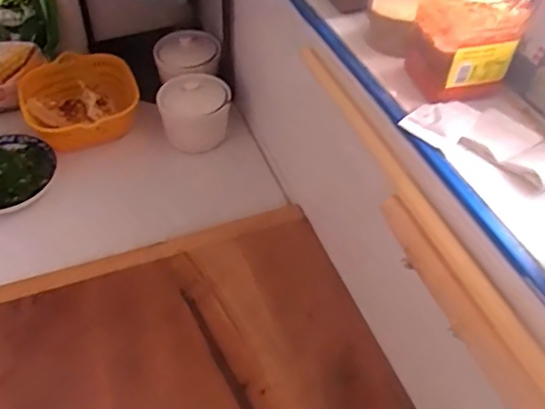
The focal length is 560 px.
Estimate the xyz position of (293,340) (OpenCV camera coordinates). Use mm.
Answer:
(26, 176, 722)

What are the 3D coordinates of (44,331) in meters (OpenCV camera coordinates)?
(-0.303, 0.168, 0.718)

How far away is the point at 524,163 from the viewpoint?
49.5 cm

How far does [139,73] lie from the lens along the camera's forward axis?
1.223 meters

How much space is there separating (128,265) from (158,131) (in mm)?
295

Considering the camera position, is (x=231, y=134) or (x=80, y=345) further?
(x=231, y=134)

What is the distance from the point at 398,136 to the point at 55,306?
505 millimetres

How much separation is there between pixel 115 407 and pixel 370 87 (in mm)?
480

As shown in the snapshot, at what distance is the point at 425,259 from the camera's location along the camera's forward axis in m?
0.519

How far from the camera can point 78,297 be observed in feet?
2.468

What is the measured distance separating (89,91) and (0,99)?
191mm

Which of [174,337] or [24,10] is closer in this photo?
[174,337]

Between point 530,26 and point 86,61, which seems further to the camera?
point 86,61

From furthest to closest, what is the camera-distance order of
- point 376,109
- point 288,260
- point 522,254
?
1. point 288,260
2. point 376,109
3. point 522,254

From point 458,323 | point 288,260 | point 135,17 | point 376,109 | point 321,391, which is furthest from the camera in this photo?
point 135,17

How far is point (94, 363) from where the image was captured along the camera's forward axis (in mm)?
691

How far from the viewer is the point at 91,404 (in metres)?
0.665

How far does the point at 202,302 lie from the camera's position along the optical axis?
2.450 ft

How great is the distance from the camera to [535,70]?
1.778ft

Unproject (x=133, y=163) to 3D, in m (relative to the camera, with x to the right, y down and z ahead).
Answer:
(-0.248, -0.073, 0.974)

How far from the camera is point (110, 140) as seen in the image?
0.982 metres

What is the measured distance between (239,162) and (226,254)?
250 mm

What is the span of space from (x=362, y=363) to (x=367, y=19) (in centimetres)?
41.0
